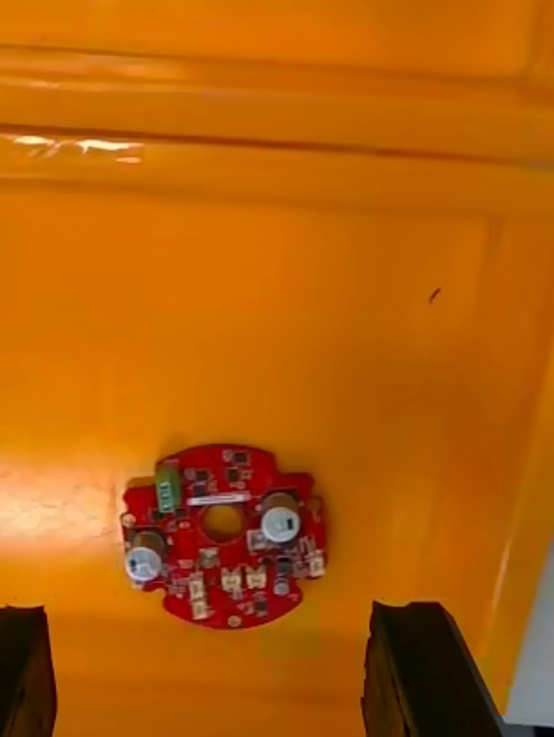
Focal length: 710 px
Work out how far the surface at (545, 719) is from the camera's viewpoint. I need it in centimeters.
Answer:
40.1 centimeters
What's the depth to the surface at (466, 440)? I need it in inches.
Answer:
12.1 inches
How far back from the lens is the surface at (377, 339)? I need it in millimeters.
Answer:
300 millimeters
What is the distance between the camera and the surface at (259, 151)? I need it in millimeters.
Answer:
202 millimeters
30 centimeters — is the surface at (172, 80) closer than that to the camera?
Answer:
yes
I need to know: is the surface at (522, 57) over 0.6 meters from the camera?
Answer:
no
